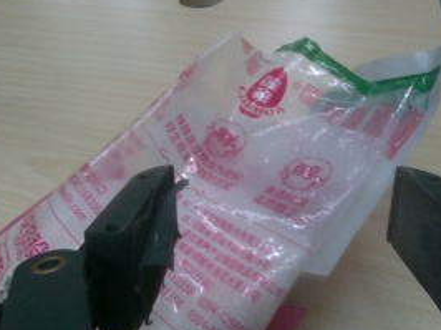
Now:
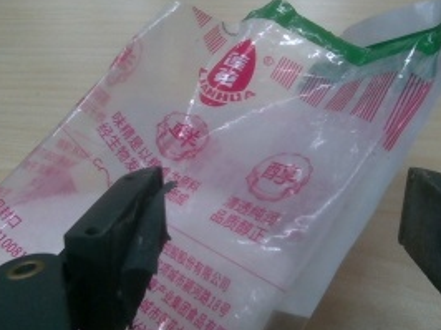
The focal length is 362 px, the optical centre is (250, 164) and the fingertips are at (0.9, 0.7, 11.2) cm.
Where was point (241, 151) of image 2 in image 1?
[273, 152]
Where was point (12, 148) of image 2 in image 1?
[52, 140]
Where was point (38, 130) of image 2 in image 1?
[78, 126]
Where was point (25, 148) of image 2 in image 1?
[66, 140]
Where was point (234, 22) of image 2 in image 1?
[268, 52]
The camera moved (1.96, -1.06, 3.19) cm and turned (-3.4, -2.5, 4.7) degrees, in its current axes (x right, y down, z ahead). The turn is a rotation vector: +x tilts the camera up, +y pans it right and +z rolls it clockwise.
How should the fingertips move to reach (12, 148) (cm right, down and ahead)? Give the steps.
Match in image 1: (52, 140)
Lens distortion: small
With the camera's turn undone = (52, 140) rotated by (3.4, 2.5, -4.7) degrees = (69, 135)
Disparity in x = 69 - 12 = 57 px
Pixels from centre = 69 - 250 = -181 px
Depth = (focal length · move right - pixels from centre · move ahead) / disparity = (362 · 1.96 - (-181) · 3.19) / 57 = (709.52 - (-577.39)) / 57 = 1286.91 / 57 = 22.6 cm
Right of the camera = (x - centre x) · depth / focal length = (12 - 250) · 22.6 / 362 = -14.9 cm
Down from the camera = (y - centre y) · depth / focal length = (148 - 164) · 22.6 / 362 = -1.0 cm
Offset = (right, down, depth) - fingertips = (-14.9, -1.0, 22.6) - (0.9, 0.7, 11.2) = (-15.8, -1.7, 11.4) cm
Between the fingers? no
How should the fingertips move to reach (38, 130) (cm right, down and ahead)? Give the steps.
Match in image 1: (78, 126)
Lens distortion: small
With the camera's turn undone = (78, 126) rotated by (3.4, 2.5, -4.7) degrees = (93, 119)
Disparity in x = 93 - 38 = 55 px
Pixels from centre = 93 - 250 = -157 px
Depth = (focal length · move right - pixels from centre · move ahead) / disparity = (362 · 1.96 - (-157) · 3.19) / 55 = (709.52 - (-500.83)) / 55 = 1210.35 / 55 = 22.0 cm
Right of the camera = (x - centre x) · depth / focal length = (38 - 250) · 22.0 / 362 = -12.9 cm
Down from the camera = (y - centre y) · depth / focal length = (130 - 164) · 22.0 / 362 = -2.1 cm
Offset = (right, down, depth) - fingertips = (-12.9, -2.1, 22.0) - (0.9, 0.7, 11.2) = (-13.8, -2.8, 10.8) cm
Between the fingers? no
